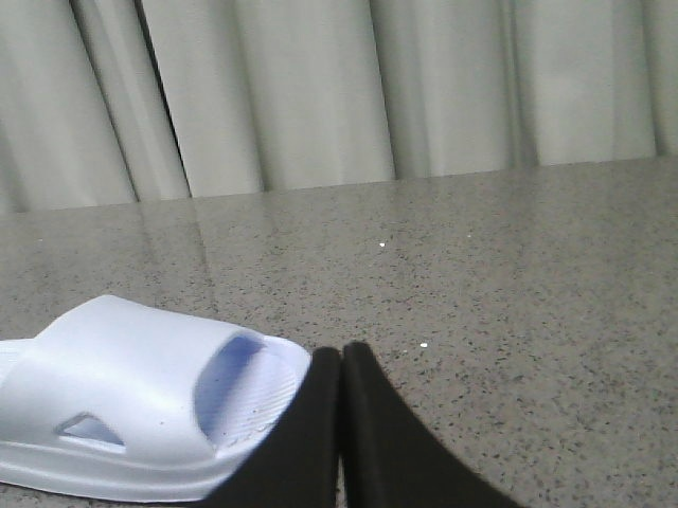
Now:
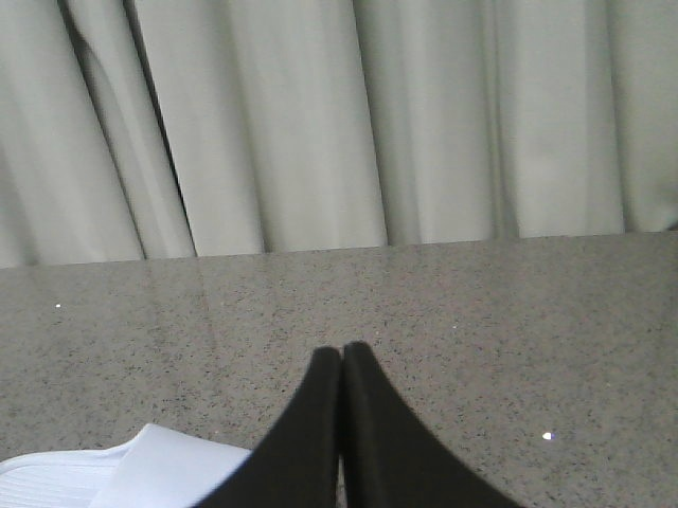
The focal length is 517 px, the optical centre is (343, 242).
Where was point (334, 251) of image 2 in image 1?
[337, 187]
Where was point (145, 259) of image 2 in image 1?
[137, 202]
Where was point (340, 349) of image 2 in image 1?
on the gripper
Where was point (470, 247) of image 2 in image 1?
[486, 176]
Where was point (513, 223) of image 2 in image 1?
[532, 153]
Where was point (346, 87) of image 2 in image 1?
out of view
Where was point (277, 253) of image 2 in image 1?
[276, 191]
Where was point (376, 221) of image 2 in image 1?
[383, 153]
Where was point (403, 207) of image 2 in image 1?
[411, 138]
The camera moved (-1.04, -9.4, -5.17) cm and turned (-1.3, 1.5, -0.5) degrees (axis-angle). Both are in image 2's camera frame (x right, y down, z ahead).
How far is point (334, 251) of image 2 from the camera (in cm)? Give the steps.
In image 1: (337, 187)
Lens distortion: small
Corrected for the turn = (337, 187) rotated by (1.3, -1.5, 0.5) degrees = (324, 175)
Shift in y = 175 − 251 = -76 px
Pixels from centre = 175 − 242 = -67 px
Depth = (focal length × move down − pixels from centre × move ahead) / shift = (517 × (-9.4) − (-67) × (-5.17)) / (-76) = (-4859.8 − 346.39) / (-76) = -5206.19 / (-76) = 68.5 cm
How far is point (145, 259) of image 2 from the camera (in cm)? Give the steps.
In image 1: (137, 202)
Lens distortion: small
Corrected for the turn = (137, 202) rotated by (1.3, -1.5, 0.5) degrees = (121, 188)
Shift in y = 188 − 259 = -71 px
Pixels from centre = 188 − 242 = -54 px
Depth = (focal length × move down − pixels from centre × move ahead) / shift = (517 × (-9.4) − (-54) × (-5.17)) / (-71) = (-4859.8 − 279.18) / (-71) = -5138.98 / (-71) = 72.4 cm
